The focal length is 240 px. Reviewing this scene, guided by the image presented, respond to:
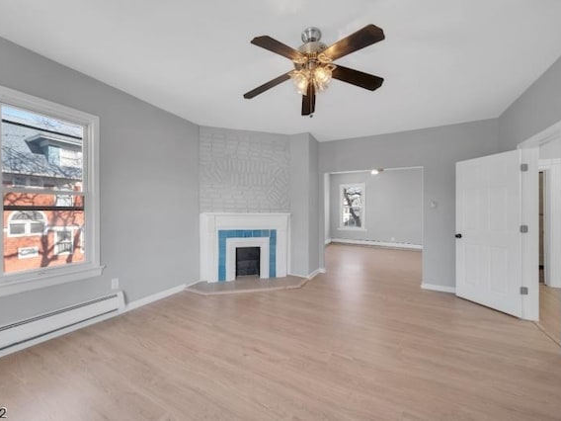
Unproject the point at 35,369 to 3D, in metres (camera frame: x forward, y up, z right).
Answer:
(1.81, -1.26, -1.95)

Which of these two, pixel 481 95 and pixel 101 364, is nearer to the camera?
pixel 101 364

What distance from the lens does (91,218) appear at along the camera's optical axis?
8.30 ft

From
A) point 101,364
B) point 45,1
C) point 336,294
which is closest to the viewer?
point 45,1

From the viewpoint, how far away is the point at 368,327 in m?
2.67

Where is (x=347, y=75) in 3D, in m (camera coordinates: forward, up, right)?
(1.83, 1.01, 0.49)

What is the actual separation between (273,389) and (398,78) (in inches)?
120

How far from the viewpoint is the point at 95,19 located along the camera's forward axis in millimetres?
1709

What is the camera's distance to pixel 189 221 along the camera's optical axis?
3826 millimetres

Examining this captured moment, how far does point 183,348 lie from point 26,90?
8.96 feet

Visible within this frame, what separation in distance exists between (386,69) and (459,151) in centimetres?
234

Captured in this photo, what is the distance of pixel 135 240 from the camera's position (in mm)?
2998

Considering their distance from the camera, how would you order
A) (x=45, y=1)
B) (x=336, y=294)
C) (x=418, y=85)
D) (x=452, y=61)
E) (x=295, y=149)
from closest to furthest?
1. (x=45, y=1)
2. (x=452, y=61)
3. (x=418, y=85)
4. (x=336, y=294)
5. (x=295, y=149)

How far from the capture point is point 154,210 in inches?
127

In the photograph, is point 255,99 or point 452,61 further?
point 255,99

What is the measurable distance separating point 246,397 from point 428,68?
320cm

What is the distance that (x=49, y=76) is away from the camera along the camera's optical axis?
2204mm

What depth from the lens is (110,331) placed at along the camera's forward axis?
7.90 feet

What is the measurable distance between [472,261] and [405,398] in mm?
2597

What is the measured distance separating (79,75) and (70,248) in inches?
71.4

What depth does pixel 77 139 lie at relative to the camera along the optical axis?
2.47 metres

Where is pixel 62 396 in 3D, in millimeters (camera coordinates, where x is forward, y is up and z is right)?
(1560, -1264, -1481)
